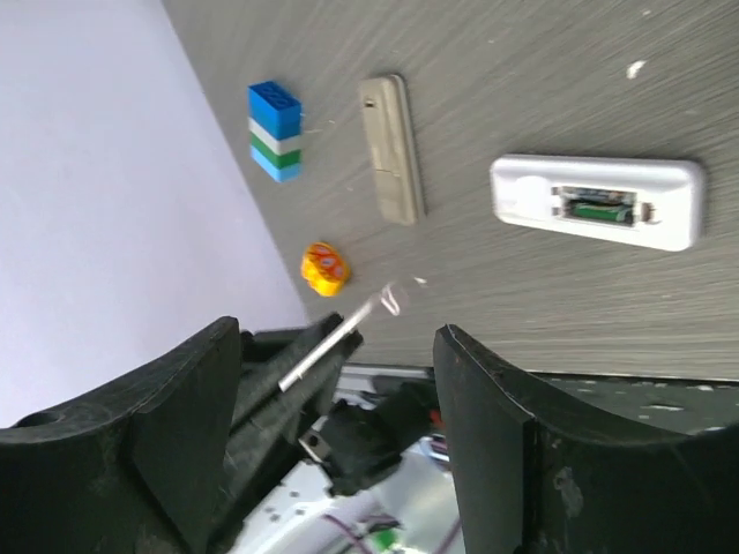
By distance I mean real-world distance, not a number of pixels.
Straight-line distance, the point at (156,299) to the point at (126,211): 14.1 centimeters.
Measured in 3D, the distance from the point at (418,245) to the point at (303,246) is 25.1 centimeters.
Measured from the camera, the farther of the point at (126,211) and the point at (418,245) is the point at (126,211).
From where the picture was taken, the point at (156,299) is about 75.0 centimeters away.
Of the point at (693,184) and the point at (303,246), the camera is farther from the point at (303,246).
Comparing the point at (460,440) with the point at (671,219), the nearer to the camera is the point at (460,440).
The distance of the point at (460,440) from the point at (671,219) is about 22.3 centimeters.
